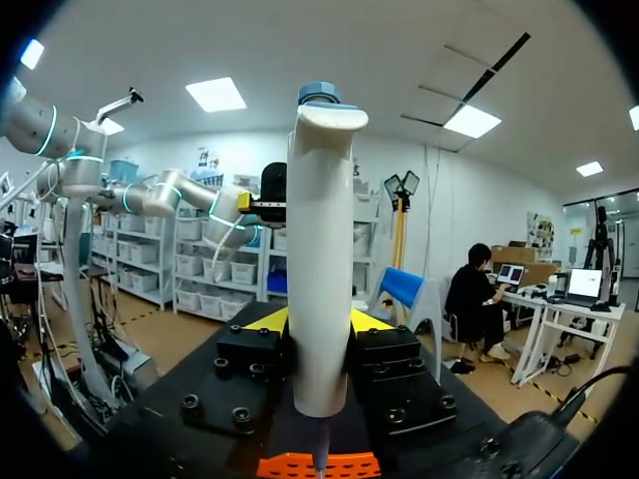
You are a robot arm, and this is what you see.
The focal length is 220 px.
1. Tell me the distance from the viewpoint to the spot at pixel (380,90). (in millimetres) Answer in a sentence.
The spot at pixel (380,90) is at a depth of 1793mm.
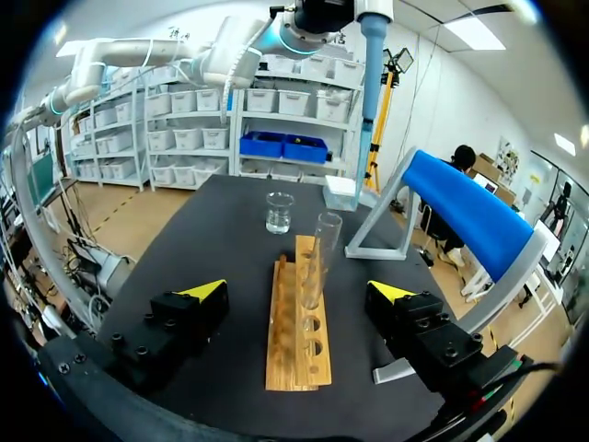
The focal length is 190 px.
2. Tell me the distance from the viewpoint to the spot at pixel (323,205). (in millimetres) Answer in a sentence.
The spot at pixel (323,205) is at a depth of 625mm.
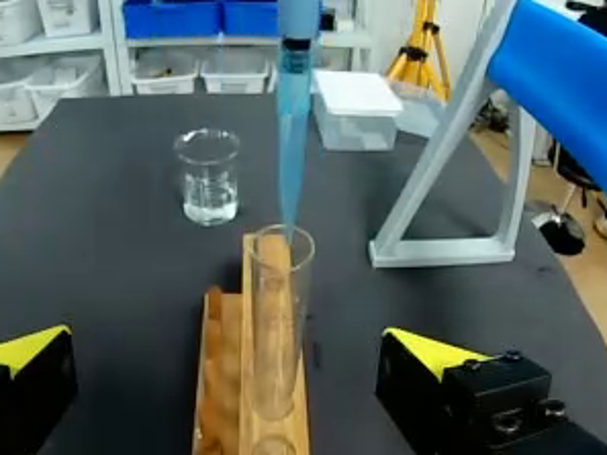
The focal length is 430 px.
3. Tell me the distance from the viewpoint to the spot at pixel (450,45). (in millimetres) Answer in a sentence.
The spot at pixel (450,45) is at a depth of 2313mm.
